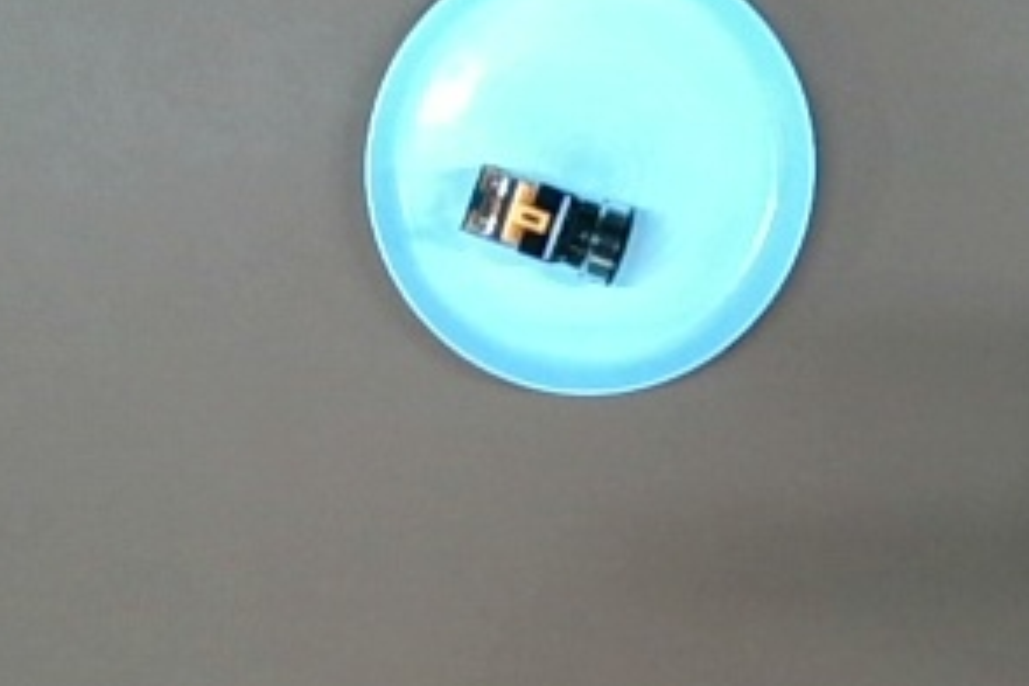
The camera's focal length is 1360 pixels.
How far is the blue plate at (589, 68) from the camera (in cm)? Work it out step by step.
True size ≈ 18.7 cm
Opposite edges: (365, 168), (813, 168)
Apparent size = 813 - 365 = 448 px
Distance from the camera = focal length * true size / apparent size = 1360 * 18.7 / 448 = 56.8 cm
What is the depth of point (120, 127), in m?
0.59
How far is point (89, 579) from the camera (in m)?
0.62
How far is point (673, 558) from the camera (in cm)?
60.9
